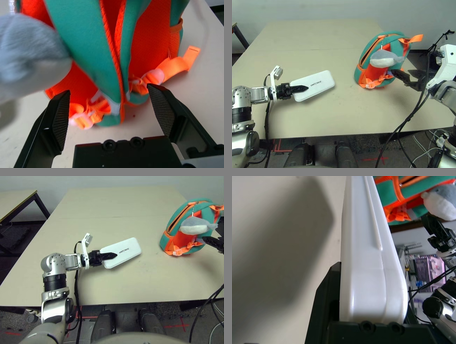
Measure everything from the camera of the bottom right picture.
### What's the distance between the pencil case at (368,264) and the surface at (355,290), in cm?
1.8 centimetres

### What's the distance between the surface at (393,305) and the surface at (376,331), in cm?
1.6 centimetres

### What's the distance between the surface at (358,238) and the surface at (385,251), in cm?
1.9 centimetres

### What's the distance between the surface at (351,319) and the surface at (382,303), in cm?
1.7 centimetres

### quick q: the pencil case at (368,264) under 4 centimetres from the cam? Write 1 for yes and 0 for no.
0

### From the camera, how far is the surface at (355,290), in cm?
6.8 centimetres

